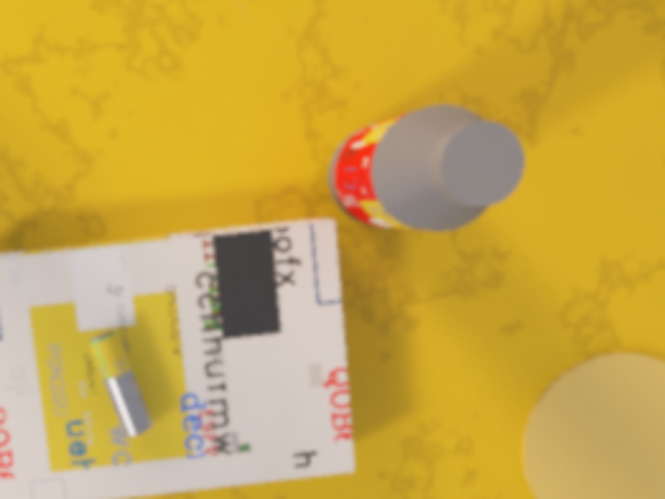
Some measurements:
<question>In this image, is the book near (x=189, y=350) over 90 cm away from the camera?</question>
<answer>No.</answer>
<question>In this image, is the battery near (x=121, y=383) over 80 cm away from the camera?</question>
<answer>No.</answer>
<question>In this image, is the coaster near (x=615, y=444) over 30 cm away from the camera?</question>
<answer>Yes.</answer>
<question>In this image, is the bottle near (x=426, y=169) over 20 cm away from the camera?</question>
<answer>Yes.</answer>
